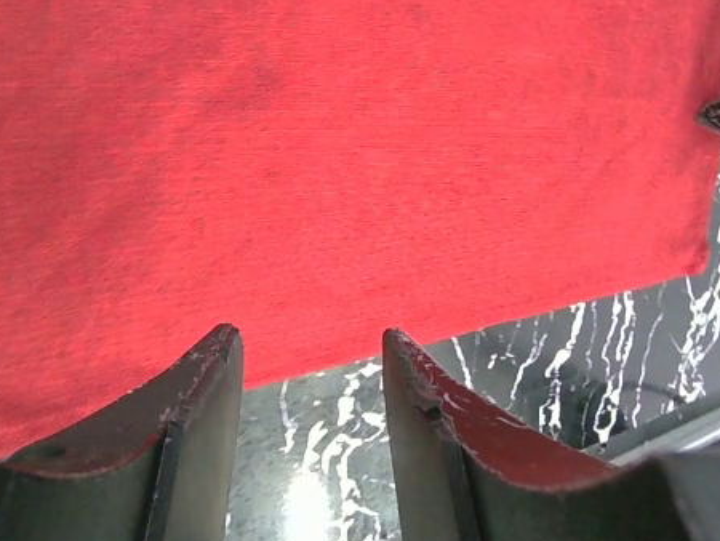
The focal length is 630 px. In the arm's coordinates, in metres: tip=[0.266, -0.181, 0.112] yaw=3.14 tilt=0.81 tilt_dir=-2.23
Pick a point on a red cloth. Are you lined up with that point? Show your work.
Red cloth: pixel (316, 109)
Where the gripper would land if it went straight down: (169, 252)
Gap right in the image ≈ 0.063 m
Gap up in the image ≈ 0.051 m
Image right, in the arm's axes = (cos(yaw), sin(yaw)) = (cos(3.14), sin(3.14)) = (-1.000, 0.002)
Image up, in the arm's axes = (-sin(yaw), cos(yaw)) = (-0.002, -1.000)
Move = gap right × image right + gap up × image up = 0.063 × (-1.000, 0.002) + 0.051 × (-0.002, -1.000) = (-0.063, -0.051) m
New position = tip + move = (0.266, -0.181) + (-0.063, -0.051) = (0.203, -0.232) m
Length of the move = √((-0.063)² + (-0.051)²) = 0.081 m
Lined up (within 0.02 m)? 0.081 ≥ 0.02, so no
